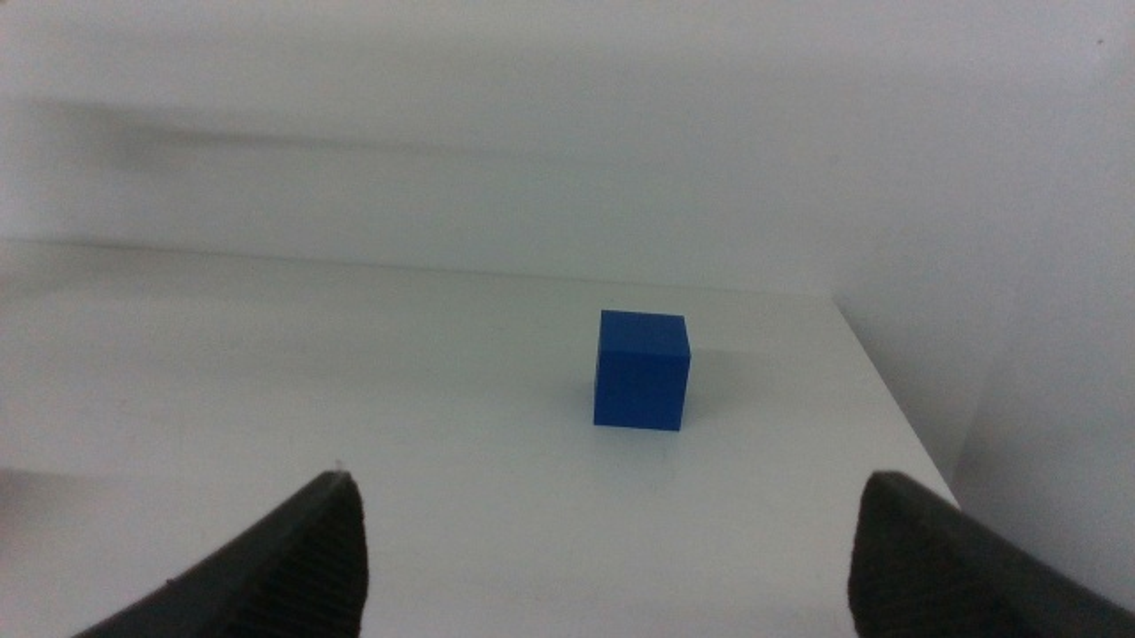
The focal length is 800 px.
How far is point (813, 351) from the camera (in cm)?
57.8
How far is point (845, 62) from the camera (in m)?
0.58
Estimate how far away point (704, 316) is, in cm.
61.4
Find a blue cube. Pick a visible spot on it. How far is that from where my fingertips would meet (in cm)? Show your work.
Where the fingertips would meet: pixel (612, 530), depth ~ 11.9 cm
Blue cube: pixel (642, 371), depth ~ 44.1 cm
Forward = object depth - fingertip depth = 44.1 - 11.9 = 32.2 cm
Right of the fingertips ~ 3.5 cm
Down from the fingertips ~ -0.2 cm
Distance = sqrt(forward**2 + right**2 + down**2) = sqrt(32.2**2 + 3.5**2 + (-0.2)**2) = 32.4 cm
